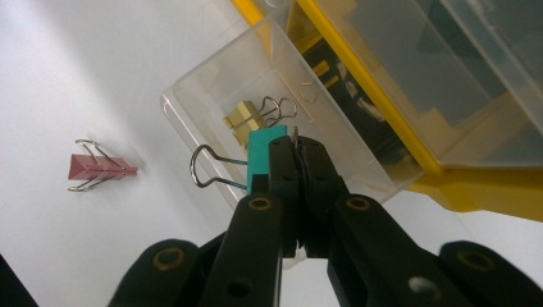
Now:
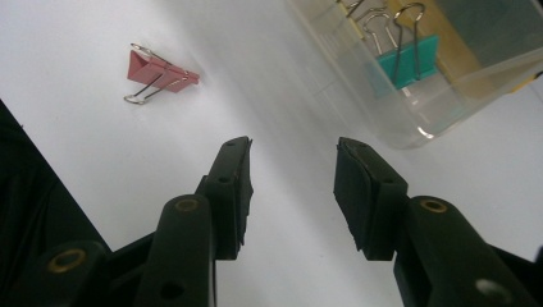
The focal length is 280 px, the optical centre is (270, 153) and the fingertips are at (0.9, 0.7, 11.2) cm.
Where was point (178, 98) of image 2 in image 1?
[120, 185]
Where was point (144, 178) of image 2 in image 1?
[88, 257]
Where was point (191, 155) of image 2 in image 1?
[132, 235]
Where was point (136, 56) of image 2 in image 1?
[75, 163]
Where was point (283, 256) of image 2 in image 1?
out of view
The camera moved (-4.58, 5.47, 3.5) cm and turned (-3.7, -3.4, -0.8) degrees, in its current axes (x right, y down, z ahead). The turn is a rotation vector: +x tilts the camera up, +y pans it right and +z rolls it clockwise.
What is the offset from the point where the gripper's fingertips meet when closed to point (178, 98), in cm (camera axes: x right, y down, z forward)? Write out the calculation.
Match in image 1: (120, 185)
Lens distortion: small
Without the rotation = (120, 185) rotated by (3.7, 3.4, 0.8) degrees = (141, 164)
Disparity in y = 164 - 98 = 66 px
Pixels from centre = 164 - 153 = 11 px
Depth = (focal length × move down - pixels from centre × move ahead) / disparity = (280 × 5.47 - 11 × 3.5) / 66 = (1531.6 - 38.5) / 66 = 1493.1 / 66 = 22.6 cm
Right of the camera = (x - centre x) × depth / focal length = (178 - 270) × 22.6 / 280 = -7.4 cm
Down from the camera = (y - centre y) × depth / focal length = (98 - 153) × 22.6 / 280 = -4.4 cm
From the fingertips = (right, down, depth) - fingertips = (-7.4, -4.4, 22.6) - (0.9, 0.7, 11.2) = (-8.3, -5.1, 11.4) cm
Would the fingertips close on that exact spot? no
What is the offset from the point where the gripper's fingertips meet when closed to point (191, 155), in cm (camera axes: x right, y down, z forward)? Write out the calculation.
Match in image 1: (132, 235)
Lens distortion: small
Without the rotation = (132, 235) rotated by (3.7, 3.4, 0.8) degrees = (153, 212)
Disparity in y = 212 - 155 = 57 px
Pixels from centre = 212 - 153 = 59 px
Depth = (focal length × move down - pixels from centre × move ahead) / disparity = (280 × 5.47 - 59 × 3.5) / 57 = (1531.6 - 206.5) / 57 = 1325.1 / 57 = 23.2 cm
Right of the camera = (x - centre x) × depth / focal length = (191 - 270) × 23.2 / 280 = -6.5 cm
Down from the camera = (y - centre y) × depth / focal length = (155 - 153) × 23.2 / 280 = 0.2 cm
From the fingertips = (right, down, depth) - fingertips = (-6.5, 0.2, 23.2) - (0.9, 0.7, 11.2) = (-7.4, -0.5, 12.0) cm
Would the fingertips close on that exact spot? no
